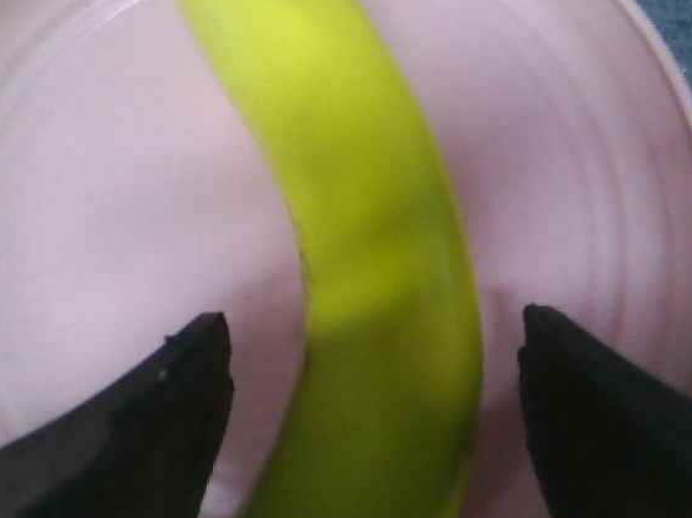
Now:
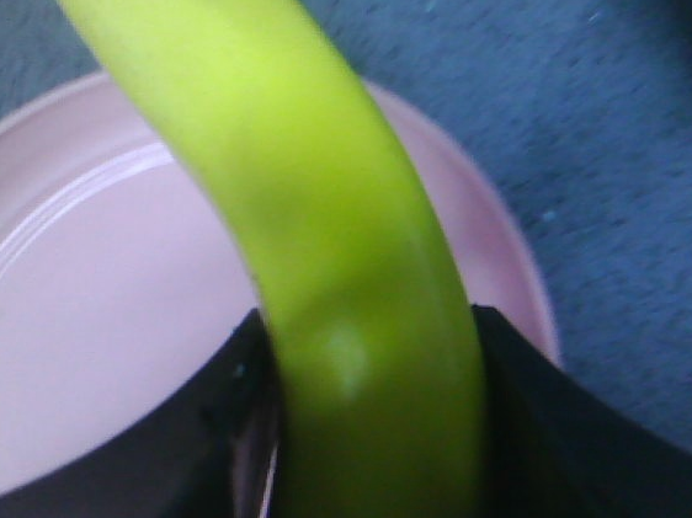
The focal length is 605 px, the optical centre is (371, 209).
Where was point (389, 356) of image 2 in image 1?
moved
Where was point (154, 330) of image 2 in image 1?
[234, 161]
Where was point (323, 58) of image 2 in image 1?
moved
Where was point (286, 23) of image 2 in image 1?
moved
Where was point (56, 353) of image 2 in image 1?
[125, 175]
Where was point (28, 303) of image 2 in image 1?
[95, 118]
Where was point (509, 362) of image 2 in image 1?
on the gripper
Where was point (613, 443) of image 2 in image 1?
on the gripper
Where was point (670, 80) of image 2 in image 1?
out of view
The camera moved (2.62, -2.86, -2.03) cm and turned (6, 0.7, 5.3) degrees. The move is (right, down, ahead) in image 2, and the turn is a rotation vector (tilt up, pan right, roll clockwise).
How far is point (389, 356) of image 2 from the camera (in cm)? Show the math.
Match in image 1: it moved, so can't triangulate
Depth by eye ≈ 8.6 cm
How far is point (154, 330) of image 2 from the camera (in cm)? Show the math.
Match in image 1: (234, 161)
Lens distortion: small
With the camera's turn undone = (234, 161) rotated by (-6, -0.7, -5.3) degrees = (226, 238)
Parallax in y = 238 − 330 = -92 px
Pixels from centre = 238 − 209 = 29 px
Depth = (focal length × move down − pixels from centre × move ahead) / parallax = (605 × (-2.86) − 29 × (-2.03)) / (-92) = (-1730.3 − (-58.87)) / (-92) = -1671.43 / (-92) = 18.2 cm
